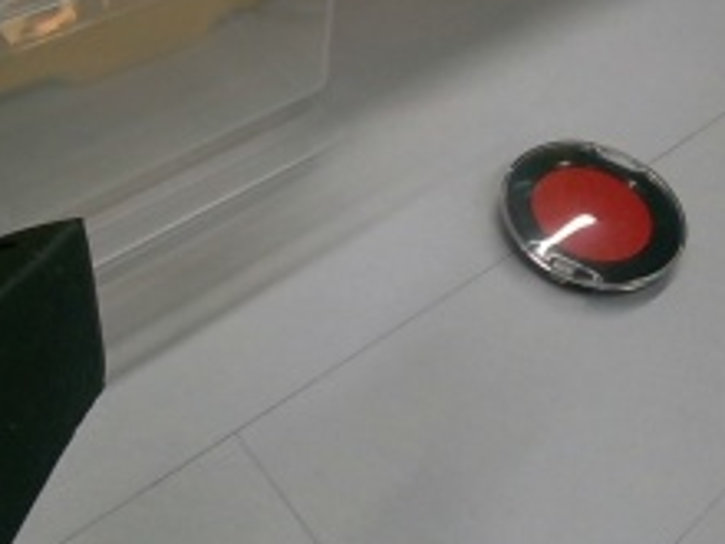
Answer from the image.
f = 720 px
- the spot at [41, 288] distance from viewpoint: 0.079m
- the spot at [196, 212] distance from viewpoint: 0.230m
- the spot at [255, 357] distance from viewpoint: 0.200m
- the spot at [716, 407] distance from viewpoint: 0.203m
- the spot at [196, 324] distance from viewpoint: 0.205m
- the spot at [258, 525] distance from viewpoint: 0.172m
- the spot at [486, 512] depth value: 0.179m
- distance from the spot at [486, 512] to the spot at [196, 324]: 0.095m
